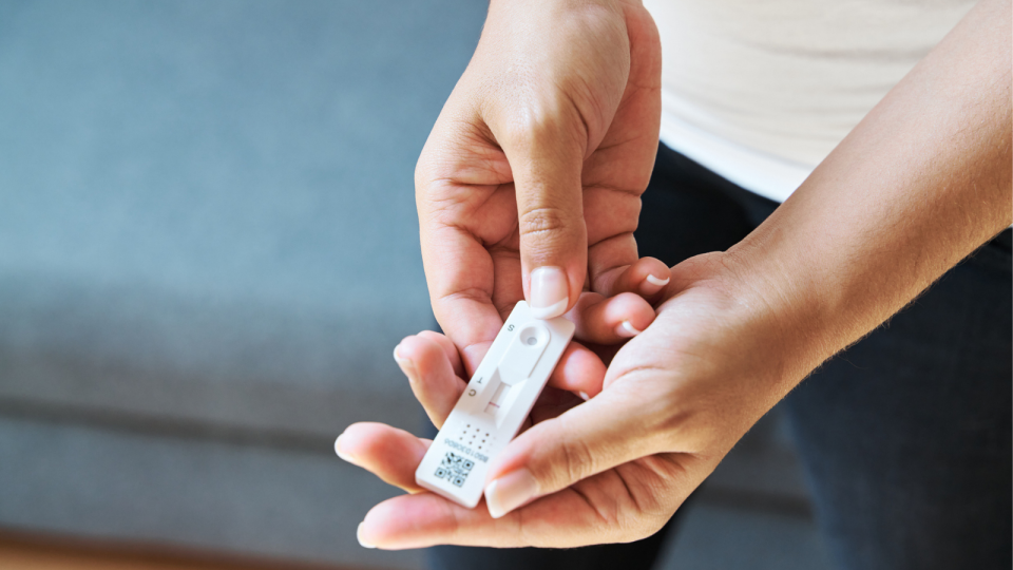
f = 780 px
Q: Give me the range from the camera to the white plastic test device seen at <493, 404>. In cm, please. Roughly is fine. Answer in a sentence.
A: The estimated depth of the white plastic test device seen at <493, 404> from the camera is 24 centimeters.
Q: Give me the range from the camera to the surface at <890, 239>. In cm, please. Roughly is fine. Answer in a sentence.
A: The estimated depth of the surface at <890, 239> from the camera is 24 centimeters.
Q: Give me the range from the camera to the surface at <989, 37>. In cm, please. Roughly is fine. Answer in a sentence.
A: The estimated depth of the surface at <989, 37> from the camera is 23 centimeters.
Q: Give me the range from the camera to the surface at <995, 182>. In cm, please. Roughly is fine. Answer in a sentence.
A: The estimated depth of the surface at <995, 182> from the camera is 23 centimeters.
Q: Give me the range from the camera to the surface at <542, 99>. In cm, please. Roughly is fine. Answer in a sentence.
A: The estimated depth of the surface at <542, 99> from the camera is 24 centimeters.
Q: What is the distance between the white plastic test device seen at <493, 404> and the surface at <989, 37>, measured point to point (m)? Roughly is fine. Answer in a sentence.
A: Between the white plastic test device seen at <493, 404> and the surface at <989, 37>, the distance is 0.18 meters.
